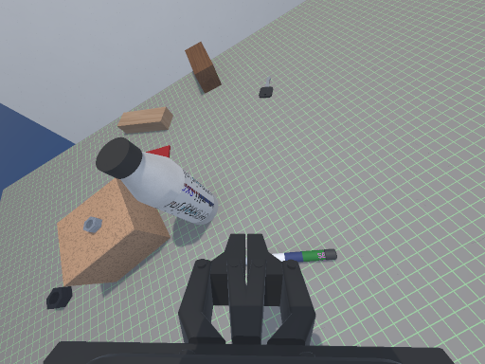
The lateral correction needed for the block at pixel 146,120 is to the left.
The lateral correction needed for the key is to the right.
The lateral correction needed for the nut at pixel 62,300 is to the left.
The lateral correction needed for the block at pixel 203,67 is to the left.
